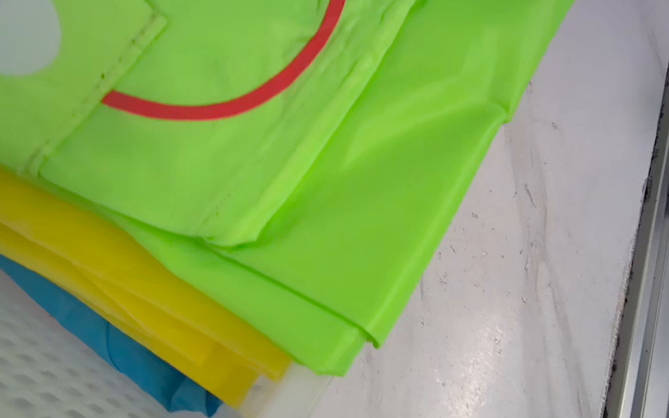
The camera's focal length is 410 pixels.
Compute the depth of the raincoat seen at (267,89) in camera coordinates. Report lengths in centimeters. 17.1
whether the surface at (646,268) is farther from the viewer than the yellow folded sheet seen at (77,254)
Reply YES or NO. YES
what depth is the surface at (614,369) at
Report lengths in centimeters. 28.0
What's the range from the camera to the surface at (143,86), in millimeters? 162
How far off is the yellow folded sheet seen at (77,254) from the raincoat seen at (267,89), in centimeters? 9.4
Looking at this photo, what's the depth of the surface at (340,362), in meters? 0.139
